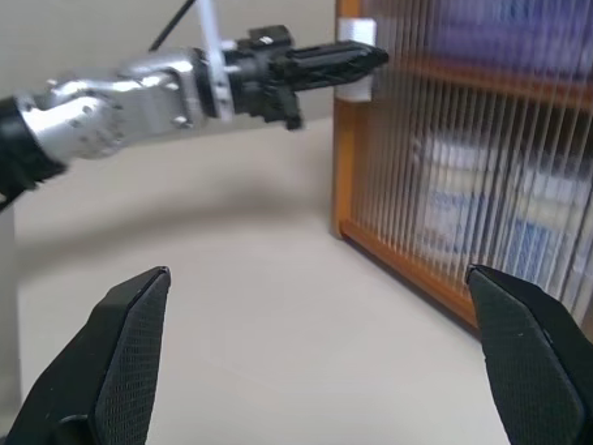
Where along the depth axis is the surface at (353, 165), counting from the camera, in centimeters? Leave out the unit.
43.0
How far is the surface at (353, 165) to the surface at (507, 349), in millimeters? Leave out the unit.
346
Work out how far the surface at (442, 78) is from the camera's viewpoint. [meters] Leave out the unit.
0.321
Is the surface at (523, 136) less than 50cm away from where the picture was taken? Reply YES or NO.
YES
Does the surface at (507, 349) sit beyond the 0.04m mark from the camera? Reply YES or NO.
YES
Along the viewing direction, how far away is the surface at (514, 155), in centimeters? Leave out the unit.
28.6
